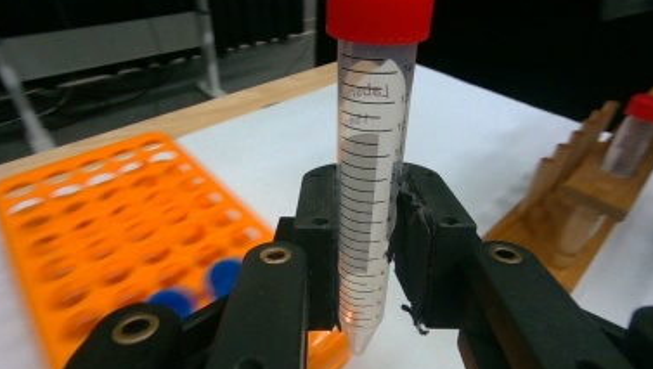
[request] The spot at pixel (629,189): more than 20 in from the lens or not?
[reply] No.
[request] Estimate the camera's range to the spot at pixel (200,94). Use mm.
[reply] 1893
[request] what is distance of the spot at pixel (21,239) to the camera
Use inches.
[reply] 8.7
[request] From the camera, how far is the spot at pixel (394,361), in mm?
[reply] 222
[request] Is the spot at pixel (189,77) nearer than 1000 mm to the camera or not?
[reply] No.
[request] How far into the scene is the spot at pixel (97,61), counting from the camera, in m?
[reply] 1.505
